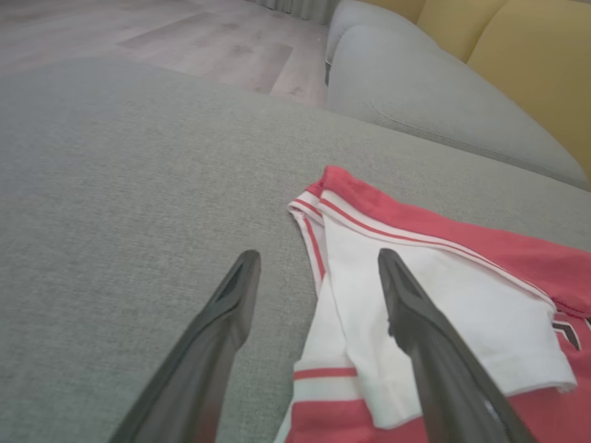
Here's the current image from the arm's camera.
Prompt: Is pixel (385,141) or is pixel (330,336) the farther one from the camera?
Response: Looks like pixel (385,141).

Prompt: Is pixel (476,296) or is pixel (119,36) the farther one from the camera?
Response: Looks like pixel (119,36).

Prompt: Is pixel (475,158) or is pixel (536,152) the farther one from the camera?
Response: Looks like pixel (536,152).

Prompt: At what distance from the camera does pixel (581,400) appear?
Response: Looks like 142 mm.

